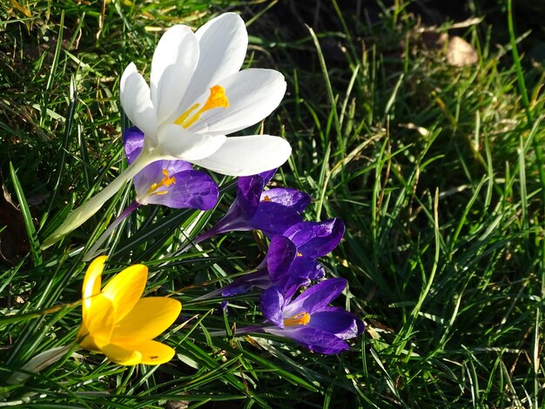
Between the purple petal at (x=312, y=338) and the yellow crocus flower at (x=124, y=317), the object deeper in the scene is the purple petal.
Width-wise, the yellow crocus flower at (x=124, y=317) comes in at 1.7 inches.
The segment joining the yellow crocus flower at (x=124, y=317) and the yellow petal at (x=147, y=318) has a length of 0.3 inches.
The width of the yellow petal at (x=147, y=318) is 0.6 inches.
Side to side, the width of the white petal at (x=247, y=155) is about 0.6 inches.
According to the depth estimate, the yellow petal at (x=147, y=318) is 15.7 inches from the camera.
